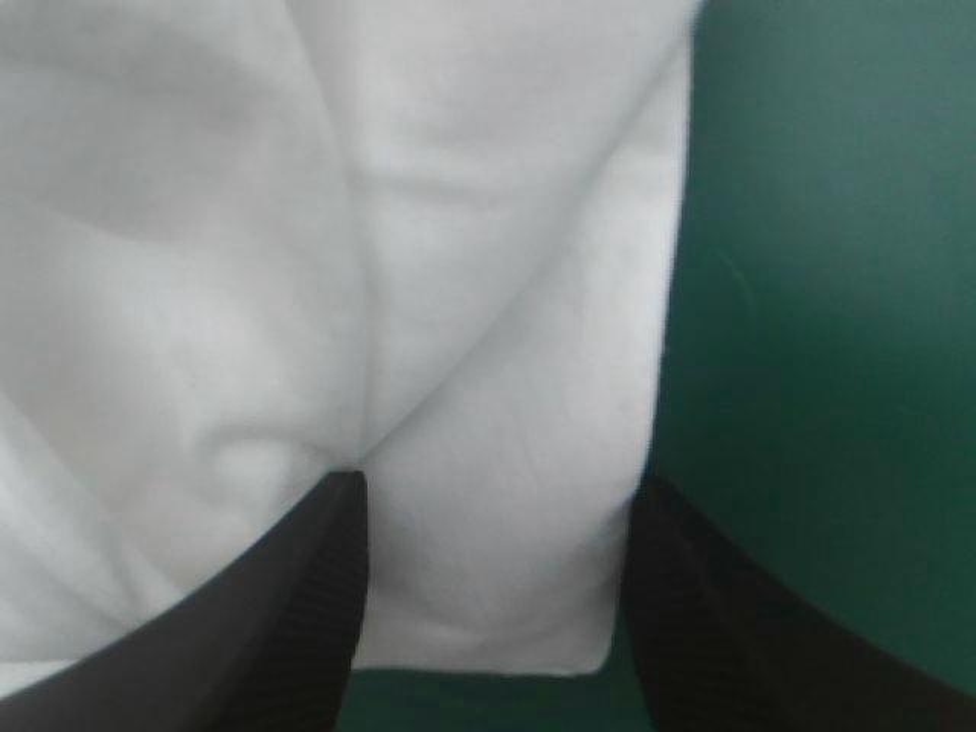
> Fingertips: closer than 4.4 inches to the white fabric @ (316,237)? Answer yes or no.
yes
